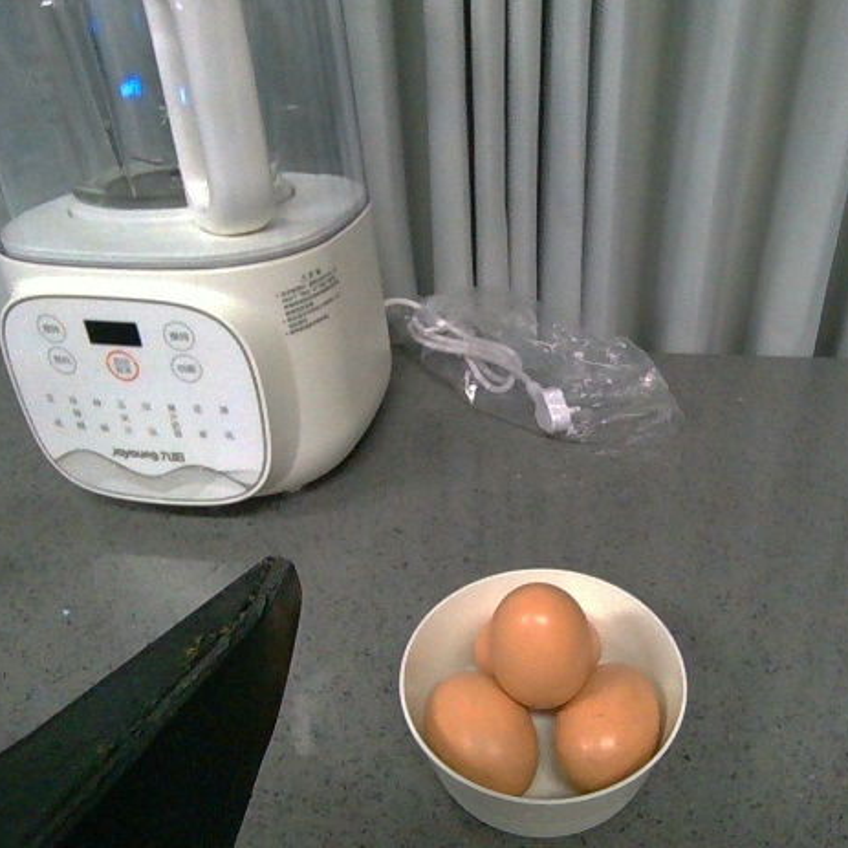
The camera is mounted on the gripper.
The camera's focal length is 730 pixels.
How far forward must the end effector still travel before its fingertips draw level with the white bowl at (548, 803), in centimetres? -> 7.7 centimetres.
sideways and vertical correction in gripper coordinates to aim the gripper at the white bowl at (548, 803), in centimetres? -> Right by 0.1 centimetres and down by 17.5 centimetres.
